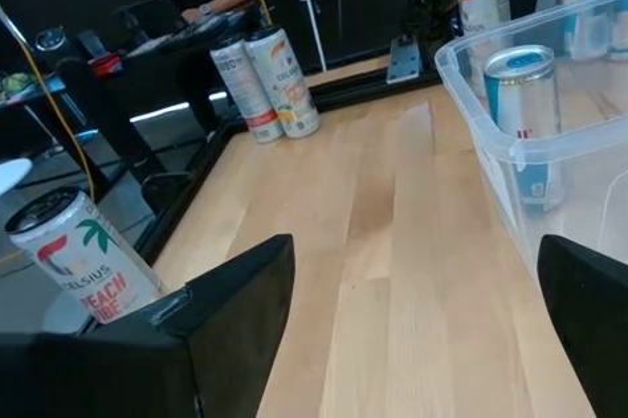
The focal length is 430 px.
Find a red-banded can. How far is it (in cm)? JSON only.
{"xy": [232, 60], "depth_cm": 57.7}
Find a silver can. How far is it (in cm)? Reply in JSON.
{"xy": [520, 68], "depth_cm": 29.1}
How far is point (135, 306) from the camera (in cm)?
36.3
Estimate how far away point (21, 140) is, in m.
3.52
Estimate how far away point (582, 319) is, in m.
0.09
